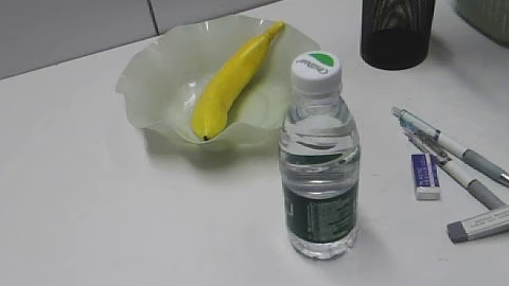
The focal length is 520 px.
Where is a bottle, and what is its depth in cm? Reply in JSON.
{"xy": [319, 156], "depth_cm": 34.8}
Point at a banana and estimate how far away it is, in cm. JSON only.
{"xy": [232, 77], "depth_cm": 55.2}
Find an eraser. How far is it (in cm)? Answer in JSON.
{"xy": [425, 177], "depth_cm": 46.9}
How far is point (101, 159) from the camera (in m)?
0.54
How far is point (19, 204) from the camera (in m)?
0.51
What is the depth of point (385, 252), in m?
0.43
